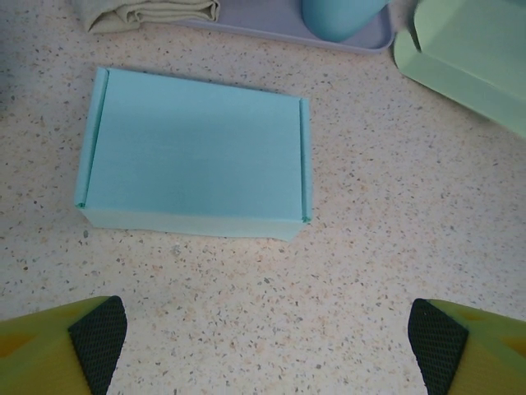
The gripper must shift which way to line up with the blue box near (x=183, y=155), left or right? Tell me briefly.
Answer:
Left, I think.
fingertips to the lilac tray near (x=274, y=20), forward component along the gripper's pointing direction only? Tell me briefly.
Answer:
About 294 mm, forward only.
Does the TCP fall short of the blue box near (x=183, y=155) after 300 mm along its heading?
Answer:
No
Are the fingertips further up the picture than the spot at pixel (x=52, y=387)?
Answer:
Yes.
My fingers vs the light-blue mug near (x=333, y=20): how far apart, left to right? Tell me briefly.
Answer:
Probably 59 mm right.
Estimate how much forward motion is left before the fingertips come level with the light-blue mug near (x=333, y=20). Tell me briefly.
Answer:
Roughly 273 mm.
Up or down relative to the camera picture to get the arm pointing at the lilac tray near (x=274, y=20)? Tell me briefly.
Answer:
That's a move up.
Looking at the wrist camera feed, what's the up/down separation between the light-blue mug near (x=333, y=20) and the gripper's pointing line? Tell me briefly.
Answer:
Move 85 mm up.
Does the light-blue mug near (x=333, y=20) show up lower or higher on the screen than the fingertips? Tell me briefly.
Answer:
The light-blue mug near (x=333, y=20) is higher in the camera image.
